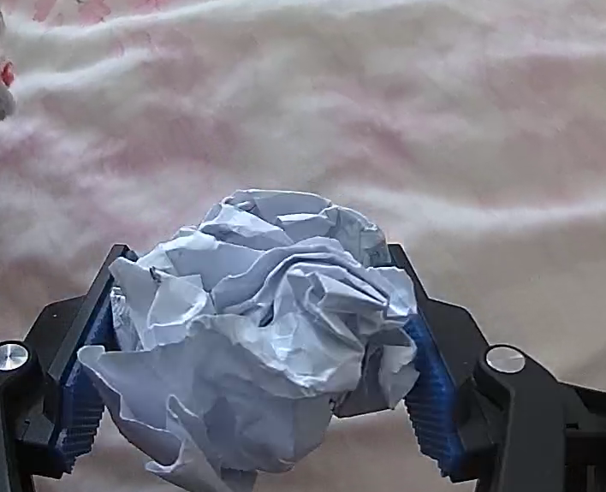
[request] In this picture, how far from the camera is the point at [490, 386]? Round it. Reply in plain English.
[reply] I'd estimate 8 cm.
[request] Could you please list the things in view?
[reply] Crumpled paper, gripper jaws, patterned fabric
[request] Depth estimate for the crumpled pale-blue paper ball at pixel [267, 328], please. Round it. Reply in plain English.
[reply] It's 9 cm away.
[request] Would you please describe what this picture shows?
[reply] A black gripper with blue ridged pads is holding a crumpled ball of pale paper above a soft cream and pink fabric.
